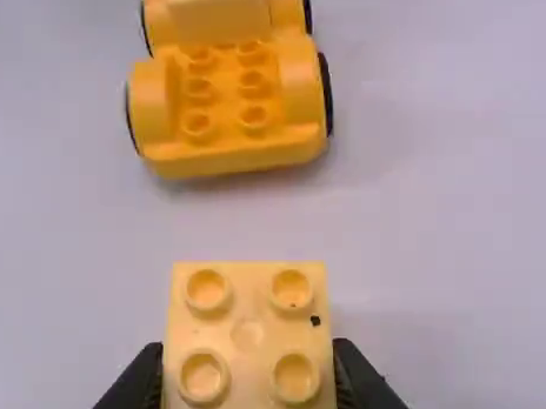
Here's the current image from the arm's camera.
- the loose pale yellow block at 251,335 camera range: 88 millimeters
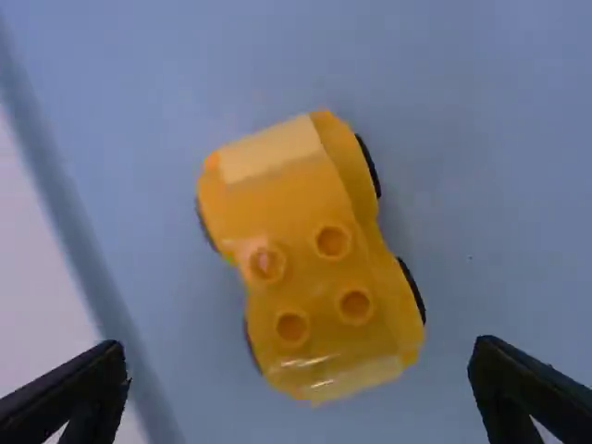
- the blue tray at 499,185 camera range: 144 millimeters
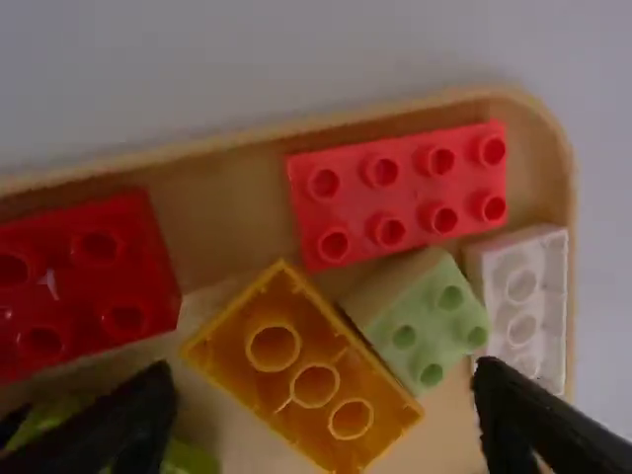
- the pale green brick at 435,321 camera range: 110 millimeters
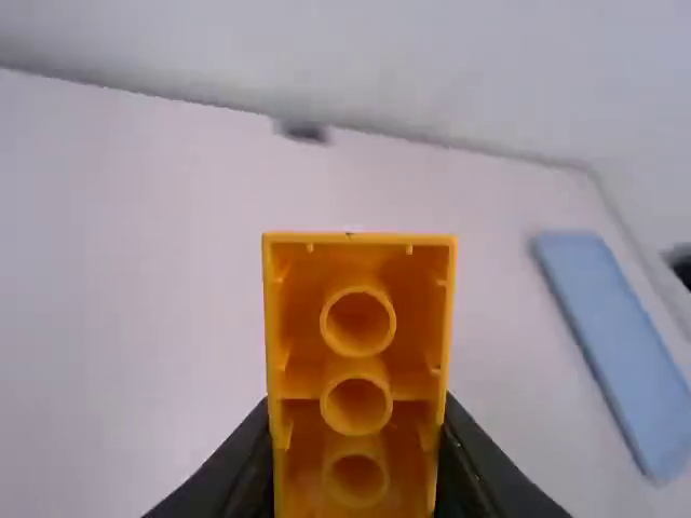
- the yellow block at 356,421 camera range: 73 millimeters
